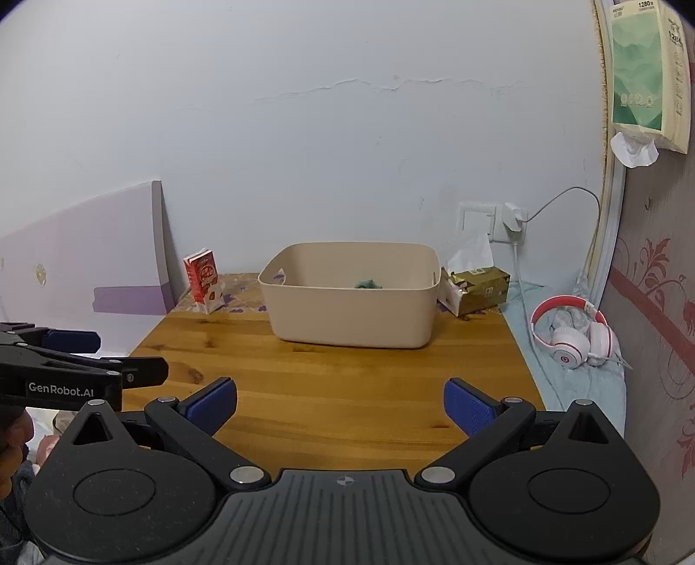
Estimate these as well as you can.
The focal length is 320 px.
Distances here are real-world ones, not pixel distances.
From the spot at (261, 54), how far is the spot at (367, 167)?
Answer: That's roughly 38.7 centimeters.
From the spot at (232, 294), how far is the spot at (617, 325)?
Answer: That's roughly 97.3 centimeters.
From the spot at (578, 380), how far is the spot at (111, 340)?
Answer: That's roughly 138.0 centimeters.
Give me the depth of the spot at (578, 380).
Answer: It's about 51.3 centimeters away.
From this vantage point, how far off is the spot at (537, 241)?
Answer: 70.6 centimeters.
